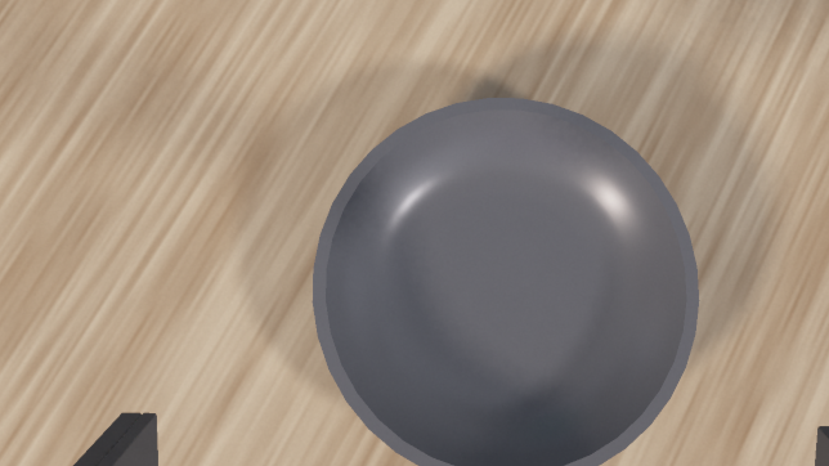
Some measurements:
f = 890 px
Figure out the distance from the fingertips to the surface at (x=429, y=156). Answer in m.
0.09 m
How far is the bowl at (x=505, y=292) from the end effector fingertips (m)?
0.08 m
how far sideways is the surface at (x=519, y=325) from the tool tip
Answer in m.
0.01 m right
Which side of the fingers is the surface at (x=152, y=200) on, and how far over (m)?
0.08 m left
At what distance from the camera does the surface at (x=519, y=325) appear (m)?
0.22 m
